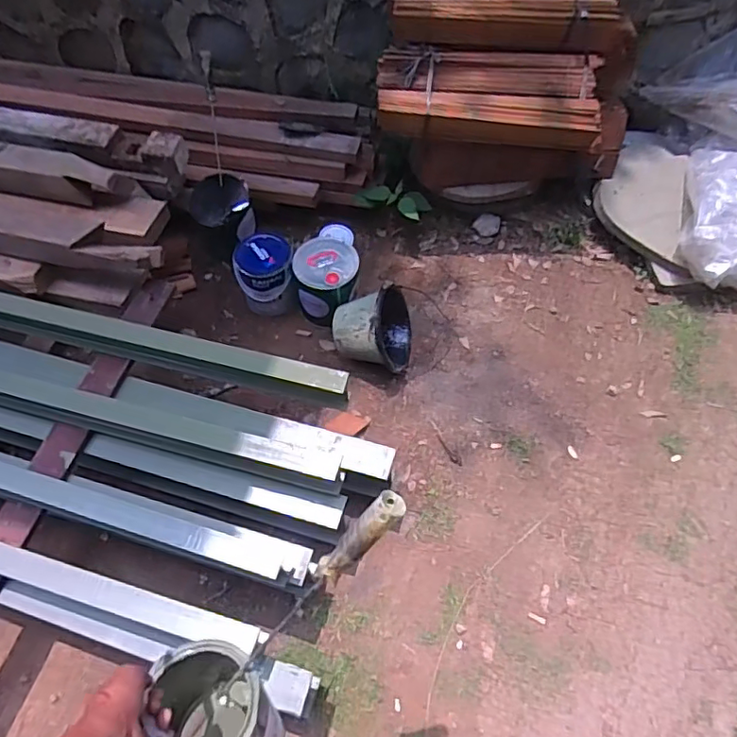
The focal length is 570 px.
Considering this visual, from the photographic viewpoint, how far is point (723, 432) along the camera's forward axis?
1.58 metres

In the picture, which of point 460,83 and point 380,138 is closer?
point 460,83

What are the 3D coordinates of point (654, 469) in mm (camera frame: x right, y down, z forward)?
(763, 269, 1523)

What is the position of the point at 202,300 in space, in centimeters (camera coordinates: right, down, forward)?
(-53.2, -21.7, 183.0)

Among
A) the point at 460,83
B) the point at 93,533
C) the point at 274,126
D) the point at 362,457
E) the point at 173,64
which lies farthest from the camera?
the point at 173,64

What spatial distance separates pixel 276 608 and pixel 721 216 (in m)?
1.64

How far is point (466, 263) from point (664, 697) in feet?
4.20

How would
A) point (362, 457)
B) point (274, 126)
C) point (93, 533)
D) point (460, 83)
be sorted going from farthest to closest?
point (274, 126) > point (460, 83) > point (93, 533) > point (362, 457)

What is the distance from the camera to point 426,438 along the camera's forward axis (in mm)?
1558

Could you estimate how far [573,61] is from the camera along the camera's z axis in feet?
5.29

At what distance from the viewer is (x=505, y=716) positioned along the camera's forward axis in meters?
1.24

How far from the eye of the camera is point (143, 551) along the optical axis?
4.704 feet

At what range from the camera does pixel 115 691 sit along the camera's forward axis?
562 mm

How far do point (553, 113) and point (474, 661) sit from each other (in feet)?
4.71

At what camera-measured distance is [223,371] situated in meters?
1.69

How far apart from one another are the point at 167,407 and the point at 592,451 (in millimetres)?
1105

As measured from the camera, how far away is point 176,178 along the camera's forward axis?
5.904ft

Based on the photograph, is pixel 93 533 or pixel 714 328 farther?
pixel 714 328

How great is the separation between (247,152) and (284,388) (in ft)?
2.60

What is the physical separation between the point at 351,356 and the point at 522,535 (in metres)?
0.65

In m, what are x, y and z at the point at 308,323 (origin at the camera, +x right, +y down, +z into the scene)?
(-0.182, -0.136, 1.728)

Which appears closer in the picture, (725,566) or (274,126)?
(725,566)

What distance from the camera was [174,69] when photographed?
2162 millimetres
